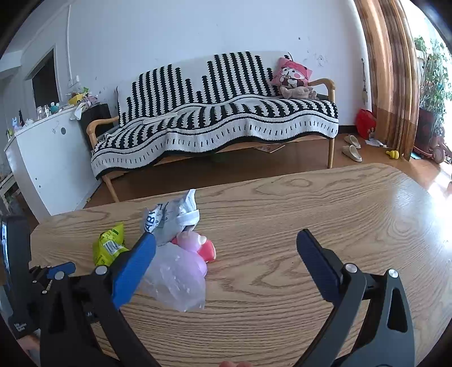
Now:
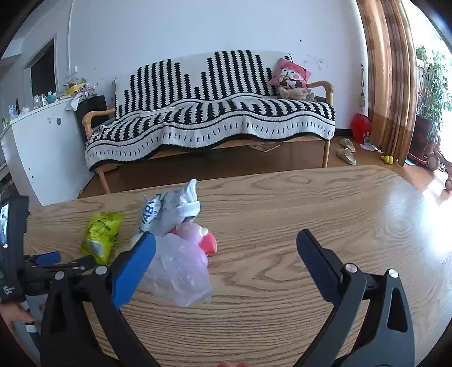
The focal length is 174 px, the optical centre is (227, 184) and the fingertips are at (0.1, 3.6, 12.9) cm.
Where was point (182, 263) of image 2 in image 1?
[178, 272]
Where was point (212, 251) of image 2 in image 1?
[211, 258]
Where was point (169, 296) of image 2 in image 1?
[169, 301]
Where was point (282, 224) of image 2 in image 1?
[281, 229]
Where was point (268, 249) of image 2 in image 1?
[266, 255]
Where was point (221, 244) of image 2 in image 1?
[220, 251]
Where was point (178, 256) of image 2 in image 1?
[175, 265]
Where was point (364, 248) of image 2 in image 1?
[365, 251]
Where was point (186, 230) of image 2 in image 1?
[185, 239]
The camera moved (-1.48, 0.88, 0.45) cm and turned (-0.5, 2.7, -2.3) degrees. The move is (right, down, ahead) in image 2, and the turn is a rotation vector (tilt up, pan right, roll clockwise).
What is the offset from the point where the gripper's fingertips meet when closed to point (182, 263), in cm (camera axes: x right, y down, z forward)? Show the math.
Match in image 1: (178, 272)
Lens distortion: too large to triangulate
Depth ≈ 12.7 cm
Right of the camera ≈ -3.7 cm
Down from the camera ≈ 6.4 cm
From the fingertips = (right, down, depth) - fingertips = (-3.7, 6.4, 12.7) - (0.1, 3.6, 12.9) = (-3.8, 2.8, -0.2) cm
Is that point where the fingertips would close? no
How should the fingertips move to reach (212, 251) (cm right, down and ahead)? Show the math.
Match in image 1: (211, 258)
Lens distortion: too large to triangulate
Depth ≈ 18.7 cm
Right of the camera ≈ -1.7 cm
Down from the camera ≈ 7.6 cm
From the fingertips = (right, down, depth) - fingertips = (-1.7, 7.6, 18.7) - (0.1, 3.6, 12.9) = (-1.8, 4.0, 5.8) cm
Is that point where the fingertips would close? no
